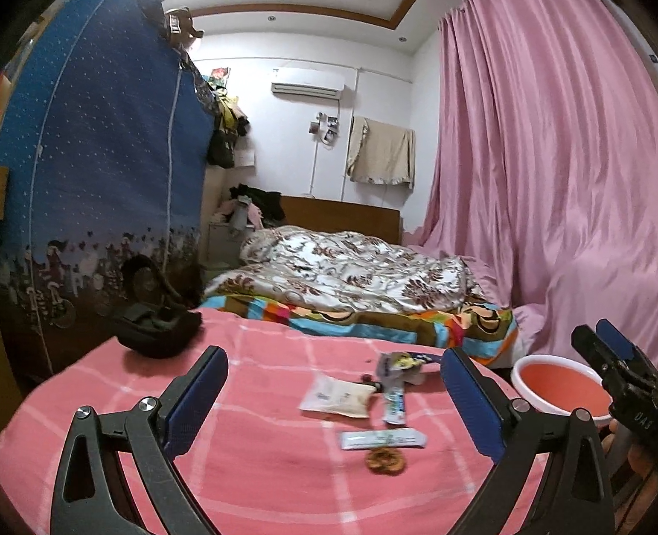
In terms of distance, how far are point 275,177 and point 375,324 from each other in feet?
7.31

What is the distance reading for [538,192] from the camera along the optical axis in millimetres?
862

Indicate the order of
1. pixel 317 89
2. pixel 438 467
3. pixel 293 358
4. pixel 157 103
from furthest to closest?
pixel 317 89
pixel 157 103
pixel 293 358
pixel 438 467

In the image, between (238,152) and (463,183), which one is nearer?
(463,183)

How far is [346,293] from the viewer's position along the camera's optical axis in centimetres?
97.2

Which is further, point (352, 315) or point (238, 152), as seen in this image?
point (238, 152)

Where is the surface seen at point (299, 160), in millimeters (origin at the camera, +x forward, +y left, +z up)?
(2568, 305, 1113)

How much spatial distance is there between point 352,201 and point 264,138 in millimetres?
1161

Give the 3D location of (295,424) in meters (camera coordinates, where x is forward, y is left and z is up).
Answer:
(0.203, 0.030, -0.139)

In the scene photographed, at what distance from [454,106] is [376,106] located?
1303 millimetres

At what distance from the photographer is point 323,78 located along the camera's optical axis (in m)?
2.29

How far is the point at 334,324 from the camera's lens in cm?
72.3

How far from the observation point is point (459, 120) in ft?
4.83

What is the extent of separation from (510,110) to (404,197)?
1719 mm

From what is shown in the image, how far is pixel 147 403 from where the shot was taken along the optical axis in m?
0.06

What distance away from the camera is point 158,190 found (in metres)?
0.99

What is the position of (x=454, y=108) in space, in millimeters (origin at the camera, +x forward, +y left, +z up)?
(1523, -923, 1186)

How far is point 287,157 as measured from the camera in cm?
254.2

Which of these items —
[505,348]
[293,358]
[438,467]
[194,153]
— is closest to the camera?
[438,467]

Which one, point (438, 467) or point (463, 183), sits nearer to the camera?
point (438, 467)

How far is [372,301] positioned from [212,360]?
2.804ft

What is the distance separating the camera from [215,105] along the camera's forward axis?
1.60 metres

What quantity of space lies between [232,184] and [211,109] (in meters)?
0.98
